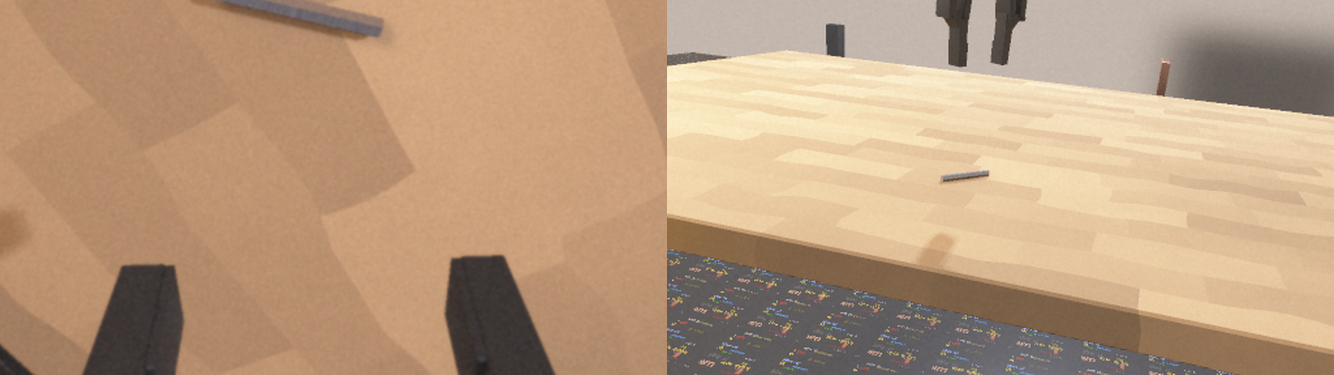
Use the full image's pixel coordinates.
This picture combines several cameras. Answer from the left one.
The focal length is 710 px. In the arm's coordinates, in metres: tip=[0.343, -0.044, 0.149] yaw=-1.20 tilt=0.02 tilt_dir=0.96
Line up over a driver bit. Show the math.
Driver bit: at (296, 7)
Spot straight below the gripper: (310, 22)
Error right in the picture ≈ -0.004 m
Error up in the picture ≈ 0.006 m
Picture right, in the arm's axes = (cos(yaw), sin(yaw)) = (cos(-1.20), sin(-1.20)) = (0.362, -0.932)
Picture up, in the arm's axes = (-sin(yaw), cos(yaw)) = (0.932, 0.362)
Move = error right * picture right + error up * picture up = -0.004 * (0.362, -0.932) + 0.006 * (0.932, 0.362) = (0.004, 0.006) m
Goal = tip + move = (0.343, -0.044) + (0.004, 0.006) = (0.347, -0.038) m
Distance to move = sqrt(0.004^2 + 0.006^2) = 0.007 m
Lined up to begin with (within 0.02 m)? 0.007 < 0.02, so yes
